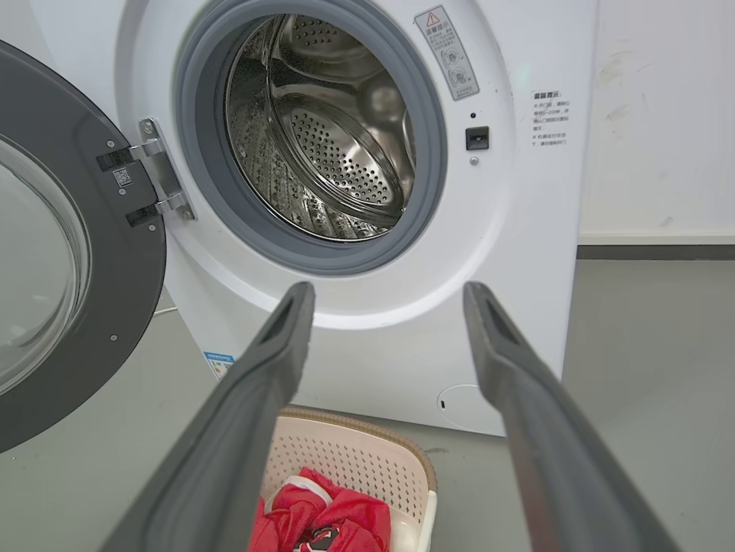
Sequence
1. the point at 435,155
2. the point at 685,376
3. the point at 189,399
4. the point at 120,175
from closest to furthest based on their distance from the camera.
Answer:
the point at 435,155 → the point at 120,175 → the point at 685,376 → the point at 189,399

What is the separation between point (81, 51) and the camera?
1.447 ft

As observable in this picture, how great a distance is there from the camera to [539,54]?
0.305 m

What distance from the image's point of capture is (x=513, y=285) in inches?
16.90

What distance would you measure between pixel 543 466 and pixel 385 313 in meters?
0.467

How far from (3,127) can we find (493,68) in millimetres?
483

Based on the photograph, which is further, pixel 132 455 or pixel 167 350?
pixel 167 350

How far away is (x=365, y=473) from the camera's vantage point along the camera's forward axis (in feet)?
1.785

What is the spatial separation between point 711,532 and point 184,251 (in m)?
0.814

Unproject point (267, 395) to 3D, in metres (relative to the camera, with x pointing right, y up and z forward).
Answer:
(-0.021, -0.025, 0.079)

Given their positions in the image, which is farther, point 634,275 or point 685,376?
point 634,275

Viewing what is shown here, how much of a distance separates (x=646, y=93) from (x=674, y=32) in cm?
11.4

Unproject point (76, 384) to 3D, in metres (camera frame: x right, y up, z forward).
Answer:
(-0.365, -0.136, 0.476)

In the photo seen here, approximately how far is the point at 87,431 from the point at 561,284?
0.962 meters

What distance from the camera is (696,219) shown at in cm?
84.0

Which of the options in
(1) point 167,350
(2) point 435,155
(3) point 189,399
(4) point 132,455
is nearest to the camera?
(2) point 435,155

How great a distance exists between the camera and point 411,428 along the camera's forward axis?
25.91 inches

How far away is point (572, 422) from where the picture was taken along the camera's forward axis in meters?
0.068

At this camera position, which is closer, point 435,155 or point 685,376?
point 435,155

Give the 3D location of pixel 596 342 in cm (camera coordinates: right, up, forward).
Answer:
(46.2, -13.4, 74.3)

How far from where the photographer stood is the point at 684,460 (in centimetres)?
52.2

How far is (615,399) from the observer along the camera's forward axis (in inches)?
24.82

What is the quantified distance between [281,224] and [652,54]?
2.654 feet
